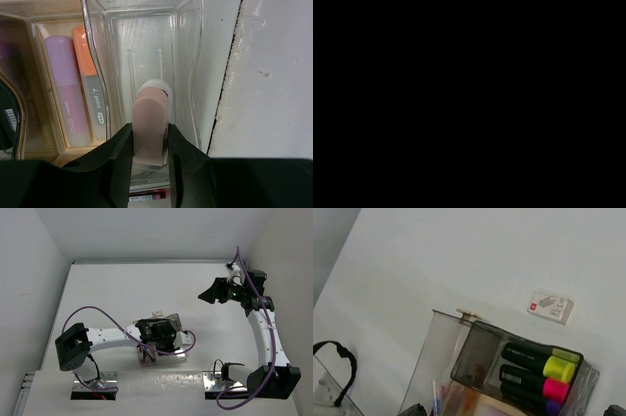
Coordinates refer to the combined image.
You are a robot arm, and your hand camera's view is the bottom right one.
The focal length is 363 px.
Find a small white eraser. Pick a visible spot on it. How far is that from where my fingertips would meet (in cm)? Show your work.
Where the fingertips would meet: at (514, 412), depth ≈ 14.9 cm
Small white eraser: at (550, 306), depth ≈ 45.6 cm
Forward = object depth - fingertip depth = 45.6 - 14.9 = 30.7 cm
Right of the fingertips ≈ 3.9 cm
Down from the fingertips ≈ -8.9 cm
Distance = √(forward² + right² + down²) = √(30.7² + 3.9² + (-8.9)²) = 32.2 cm
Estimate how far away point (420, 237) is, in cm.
65.3
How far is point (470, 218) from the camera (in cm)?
59.2
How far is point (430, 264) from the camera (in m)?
0.62
